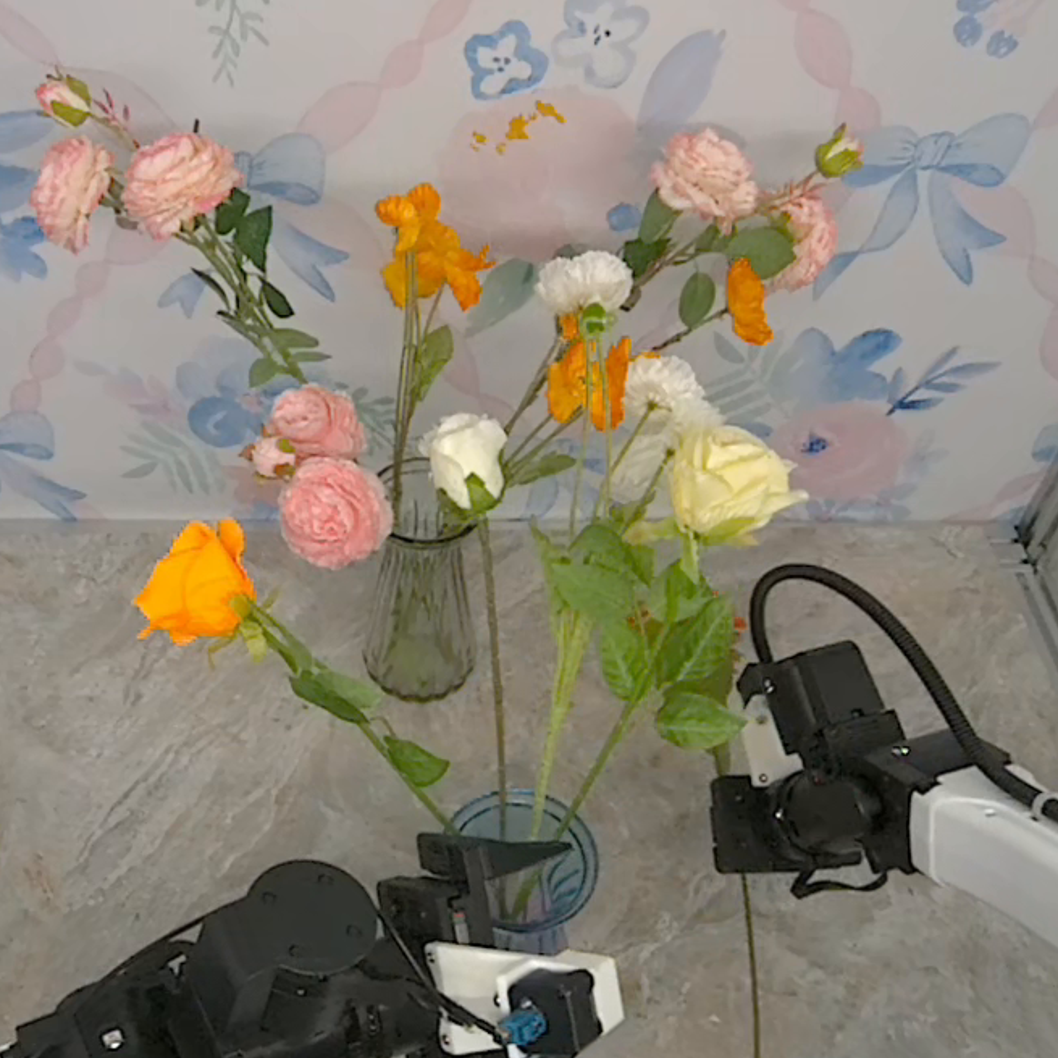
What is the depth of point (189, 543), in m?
0.63
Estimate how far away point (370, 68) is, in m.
0.92
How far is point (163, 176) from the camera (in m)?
0.76
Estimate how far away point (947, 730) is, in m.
0.65
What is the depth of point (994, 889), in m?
0.60
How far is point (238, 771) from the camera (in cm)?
105.3
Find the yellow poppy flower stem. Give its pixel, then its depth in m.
(425, 262), 0.863 m
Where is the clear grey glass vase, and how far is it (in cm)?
(419, 622), 102.7 cm
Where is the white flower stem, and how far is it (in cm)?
(640, 406), 76.9 cm
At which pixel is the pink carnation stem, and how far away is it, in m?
(335, 509), 0.776 m
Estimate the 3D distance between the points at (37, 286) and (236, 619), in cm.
55.6
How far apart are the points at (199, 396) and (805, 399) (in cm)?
57.8
